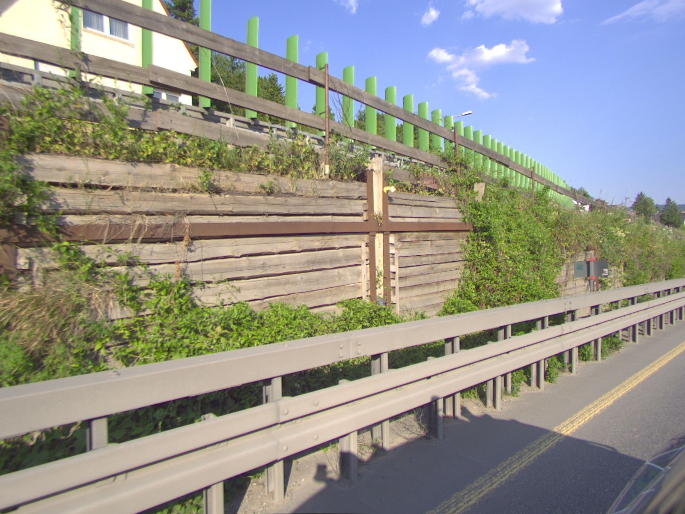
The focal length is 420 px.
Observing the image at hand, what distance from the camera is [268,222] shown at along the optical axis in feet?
12.1

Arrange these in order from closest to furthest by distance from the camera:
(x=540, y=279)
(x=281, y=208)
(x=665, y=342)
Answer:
(x=281, y=208), (x=540, y=279), (x=665, y=342)

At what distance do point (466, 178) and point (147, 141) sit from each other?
461cm

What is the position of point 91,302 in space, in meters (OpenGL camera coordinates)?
(-1.67, -0.29, -2.75)

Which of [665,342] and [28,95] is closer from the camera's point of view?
[28,95]

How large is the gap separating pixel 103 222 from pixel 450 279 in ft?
14.4

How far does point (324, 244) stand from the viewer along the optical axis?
4.21 metres

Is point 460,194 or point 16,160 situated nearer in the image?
point 16,160

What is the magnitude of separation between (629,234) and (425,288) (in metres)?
9.66

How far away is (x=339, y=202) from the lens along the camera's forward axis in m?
4.37

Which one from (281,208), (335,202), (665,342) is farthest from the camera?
(665,342)

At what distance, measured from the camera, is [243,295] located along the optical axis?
11.7 ft

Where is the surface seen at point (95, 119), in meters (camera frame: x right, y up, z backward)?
(-1.72, 0.92, -2.86)

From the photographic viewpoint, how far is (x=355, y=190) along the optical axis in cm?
454

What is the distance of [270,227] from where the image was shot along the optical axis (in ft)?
12.1

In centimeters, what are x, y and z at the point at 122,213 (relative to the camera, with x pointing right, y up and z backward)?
(-157, 30, -294)

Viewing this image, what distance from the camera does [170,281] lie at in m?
3.08

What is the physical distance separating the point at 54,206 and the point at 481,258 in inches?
206

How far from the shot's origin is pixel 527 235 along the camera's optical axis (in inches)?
289

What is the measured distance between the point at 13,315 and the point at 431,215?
14.9 ft

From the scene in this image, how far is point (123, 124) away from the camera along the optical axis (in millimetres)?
3032

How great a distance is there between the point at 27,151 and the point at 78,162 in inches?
11.8

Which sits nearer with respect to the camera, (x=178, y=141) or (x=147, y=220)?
(x=147, y=220)
